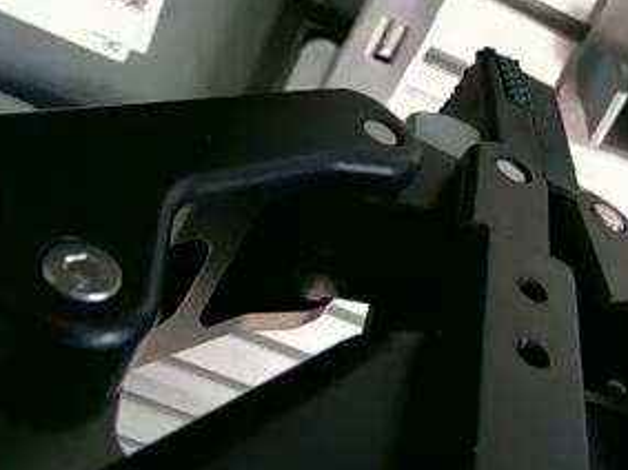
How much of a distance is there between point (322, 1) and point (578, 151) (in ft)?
0.732

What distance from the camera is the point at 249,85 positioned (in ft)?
0.717

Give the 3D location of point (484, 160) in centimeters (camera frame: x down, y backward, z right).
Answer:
(-1.0, -11.9, 2.4)

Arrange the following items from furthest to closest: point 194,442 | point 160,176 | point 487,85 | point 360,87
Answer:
1. point 360,87
2. point 487,85
3. point 160,176
4. point 194,442

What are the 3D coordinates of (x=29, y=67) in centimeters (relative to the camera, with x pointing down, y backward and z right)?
(-4.4, -23.7, -7.3)

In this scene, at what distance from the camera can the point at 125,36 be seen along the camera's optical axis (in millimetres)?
227

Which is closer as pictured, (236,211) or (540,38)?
(236,211)

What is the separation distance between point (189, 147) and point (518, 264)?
0.127 feet

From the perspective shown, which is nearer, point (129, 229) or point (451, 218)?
point (129, 229)

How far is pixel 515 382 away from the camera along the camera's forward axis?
0.080m

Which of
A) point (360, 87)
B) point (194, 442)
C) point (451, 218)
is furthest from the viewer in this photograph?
point (360, 87)

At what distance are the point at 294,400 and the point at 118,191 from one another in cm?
2.8

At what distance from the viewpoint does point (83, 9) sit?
225mm

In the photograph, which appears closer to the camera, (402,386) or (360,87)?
(402,386)

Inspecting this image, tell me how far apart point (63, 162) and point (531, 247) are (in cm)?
5.3

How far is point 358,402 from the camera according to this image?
0.082 meters

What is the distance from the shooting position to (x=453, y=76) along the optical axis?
38.8cm

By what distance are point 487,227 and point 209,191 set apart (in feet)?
0.105

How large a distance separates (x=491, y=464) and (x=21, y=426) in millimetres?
40

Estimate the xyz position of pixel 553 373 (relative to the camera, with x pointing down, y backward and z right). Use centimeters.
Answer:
(1.3, -8.3, 2.3)

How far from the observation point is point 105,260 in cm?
8.2

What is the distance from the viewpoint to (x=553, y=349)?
0.087m

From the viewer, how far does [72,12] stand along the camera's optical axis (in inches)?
8.87
